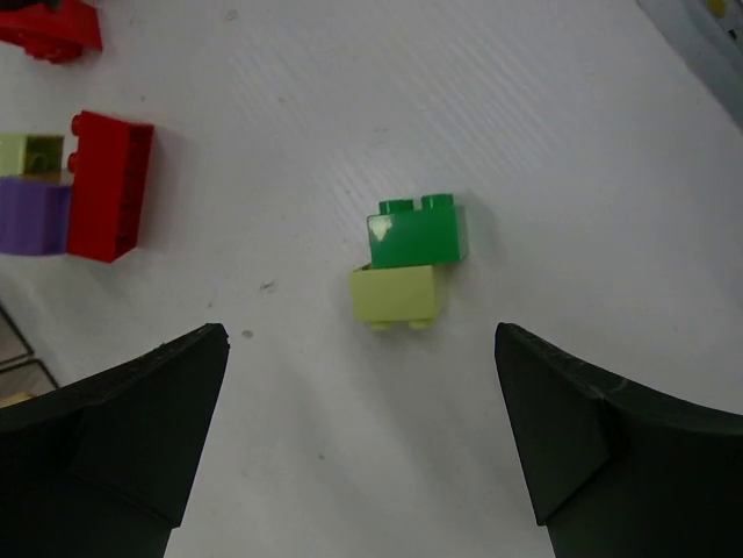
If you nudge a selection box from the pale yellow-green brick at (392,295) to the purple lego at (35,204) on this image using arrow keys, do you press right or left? left
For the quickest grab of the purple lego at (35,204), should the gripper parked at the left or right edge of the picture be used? left
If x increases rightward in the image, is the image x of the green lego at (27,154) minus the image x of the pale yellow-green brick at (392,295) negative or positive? negative
